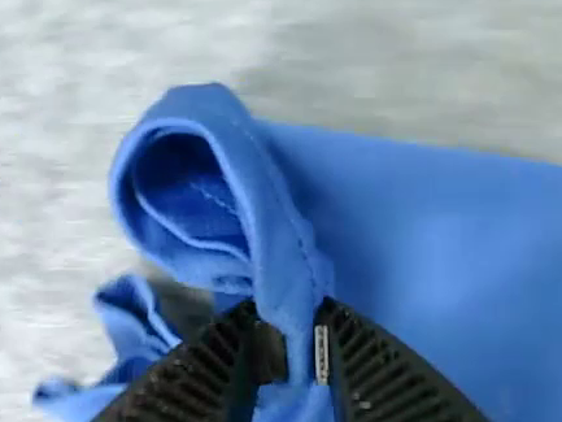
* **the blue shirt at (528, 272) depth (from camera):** 15 centimeters
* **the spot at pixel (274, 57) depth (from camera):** 18 centimeters
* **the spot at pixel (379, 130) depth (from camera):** 18 centimeters
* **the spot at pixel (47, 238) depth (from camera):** 19 centimeters
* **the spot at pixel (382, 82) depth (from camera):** 18 centimeters
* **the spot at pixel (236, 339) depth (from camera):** 11 centimeters
